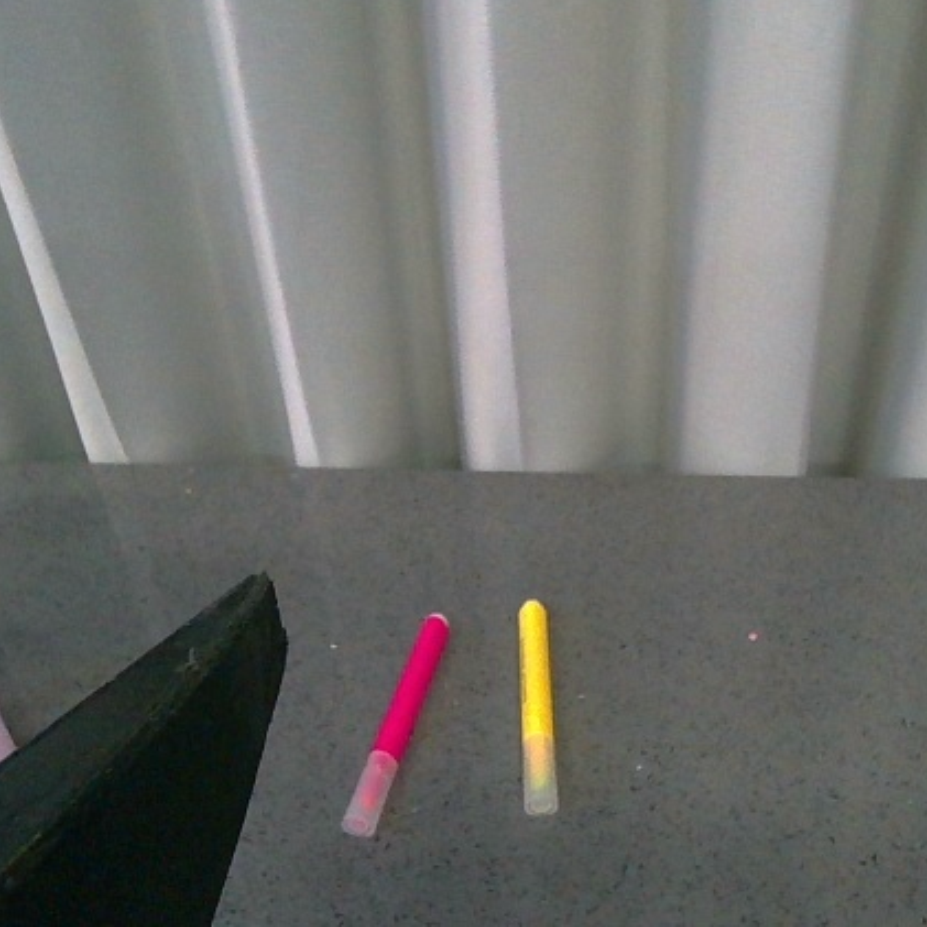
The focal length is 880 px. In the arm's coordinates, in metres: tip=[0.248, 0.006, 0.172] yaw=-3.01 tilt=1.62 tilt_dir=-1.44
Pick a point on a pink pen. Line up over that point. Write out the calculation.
Pink pen: pixel (362, 818)
Where the gripper would land: below the image
Error right in the image ≈ -0.104 m
Error up in the image ≈ 0.190 m
Image right, in the arm's axes = (cos(yaw), sin(yaw)) = (cos(-3.01), sin(-3.01)) = (-0.991, -0.131)
Image up, in the arm's axes = (-sin(yaw), cos(yaw)) = (0.131, -0.991)
Move = error right × image right + error up × image up = -0.104 × (-0.991, -0.131) + 0.190 × (0.131, -0.991) = (0.128, -0.175) m
New position = tip + move = (0.248, 0.006) + (0.128, -0.175) = (0.376, -0.169) m
Length of the move = √(0.128² + (-0.175)²) = 0.217 m
Lined up already (within 0.02 m)? 0.217 ≥ 0.02, so no
